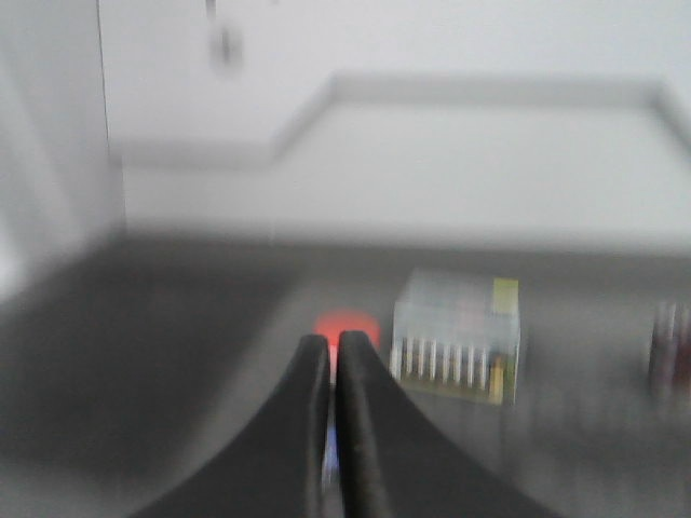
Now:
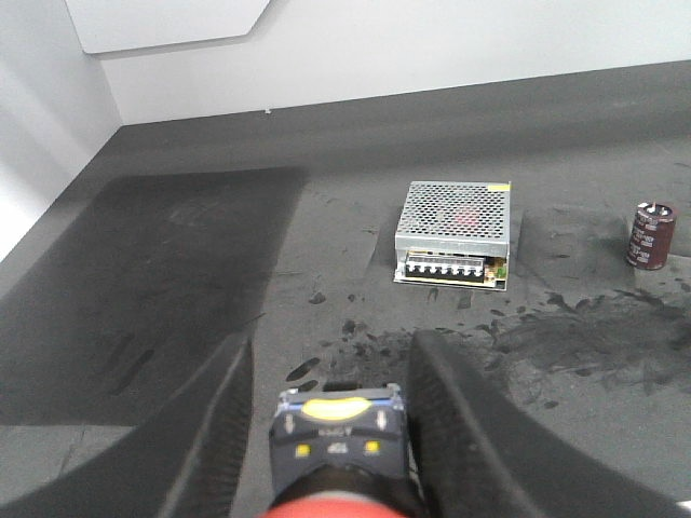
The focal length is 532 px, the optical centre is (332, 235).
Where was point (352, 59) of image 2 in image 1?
[361, 196]
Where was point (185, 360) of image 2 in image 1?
[133, 412]
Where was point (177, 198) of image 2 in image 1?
[165, 281]
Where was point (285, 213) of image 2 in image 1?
[276, 303]
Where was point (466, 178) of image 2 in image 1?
[469, 297]
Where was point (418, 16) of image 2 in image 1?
[426, 166]
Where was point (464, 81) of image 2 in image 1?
[466, 231]
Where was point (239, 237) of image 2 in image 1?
[222, 316]
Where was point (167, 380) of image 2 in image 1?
[106, 428]
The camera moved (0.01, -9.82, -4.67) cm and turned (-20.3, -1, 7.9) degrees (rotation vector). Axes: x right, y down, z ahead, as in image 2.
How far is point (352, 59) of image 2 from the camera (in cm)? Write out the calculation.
Match in image 1: (361, 196)
Lens distortion: small
Without the rotation = (361, 196) rotated by (20.3, 1, -7.9) degrees = (354, -12)
Parallax in y = -12 − 59 = -71 px
Pixels from centre = -12 − 235 = -247 px
Depth = (focal length × move down − pixels from centre × move ahead) / parallax = (532 × (-9.82) − (-247) × (-4.67)) / (-71) = (-5224.24 − 1153.49) / (-71) = -6377.73 / (-71) = 89.8 cm
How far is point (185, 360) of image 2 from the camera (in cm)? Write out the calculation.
Match in image 1: (133, 412)
Lens distortion: small
Without the rotation = (133, 412) rotated by (20.3, 1, -7.9) degrees = (167, 241)
Parallax in y = 241 − 360 = -119 px
Pixels from centre = 241 − 235 = 6 px
Depth = (focal length × move down − pixels from centre × move ahead) / parallax = (532 × (-9.82) − 6 × (-4.67)) / (-119) = (-5224.24 − (-28.02)) / (-119) = -5196.22 / (-119) = 43.7 cm
